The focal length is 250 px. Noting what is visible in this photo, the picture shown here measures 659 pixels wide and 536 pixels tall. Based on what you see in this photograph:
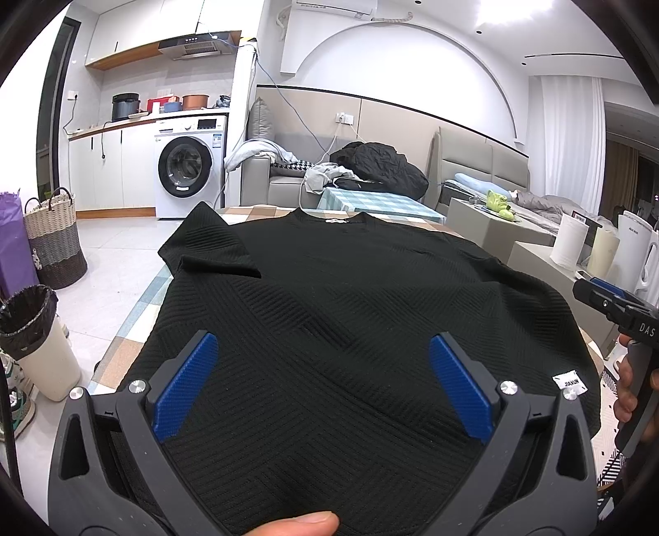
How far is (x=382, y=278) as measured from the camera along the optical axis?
15.81 inches

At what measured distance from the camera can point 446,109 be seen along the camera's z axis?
2.716 m

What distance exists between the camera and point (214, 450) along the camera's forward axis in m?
0.126

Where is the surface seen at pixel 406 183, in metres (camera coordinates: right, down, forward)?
(0.700, -0.644, 1.956)

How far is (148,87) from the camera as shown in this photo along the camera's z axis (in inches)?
78.87

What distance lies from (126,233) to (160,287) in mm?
1988

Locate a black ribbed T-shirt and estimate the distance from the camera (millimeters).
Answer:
(329, 296), 322 millimeters

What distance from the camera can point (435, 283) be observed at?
0.403 metres

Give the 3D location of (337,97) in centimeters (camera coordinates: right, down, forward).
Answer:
(18.1, -188.9, 249.8)

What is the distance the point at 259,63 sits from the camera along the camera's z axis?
2.002 meters

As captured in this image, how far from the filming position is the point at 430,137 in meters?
2.864

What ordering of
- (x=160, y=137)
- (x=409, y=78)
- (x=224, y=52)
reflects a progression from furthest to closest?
(x=409, y=78)
(x=224, y=52)
(x=160, y=137)

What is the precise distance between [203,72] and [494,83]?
4158mm

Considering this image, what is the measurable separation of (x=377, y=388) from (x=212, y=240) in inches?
14.22

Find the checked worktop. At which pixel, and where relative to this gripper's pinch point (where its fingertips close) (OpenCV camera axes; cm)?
[124,351], offset (-21.4, 6.3, 6.9)

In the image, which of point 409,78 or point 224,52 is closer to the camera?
point 224,52

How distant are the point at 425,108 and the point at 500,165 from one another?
1543 mm

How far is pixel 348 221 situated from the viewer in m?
0.693

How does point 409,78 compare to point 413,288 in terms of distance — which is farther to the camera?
point 409,78
